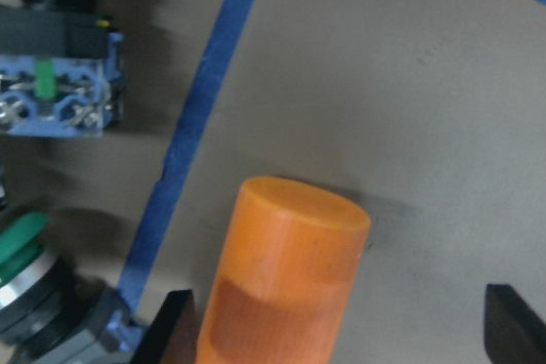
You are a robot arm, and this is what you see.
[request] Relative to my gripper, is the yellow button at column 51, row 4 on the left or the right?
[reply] Left
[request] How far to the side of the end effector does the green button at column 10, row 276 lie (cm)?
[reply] 10.1 cm left
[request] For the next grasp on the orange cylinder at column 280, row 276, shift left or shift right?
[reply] Left
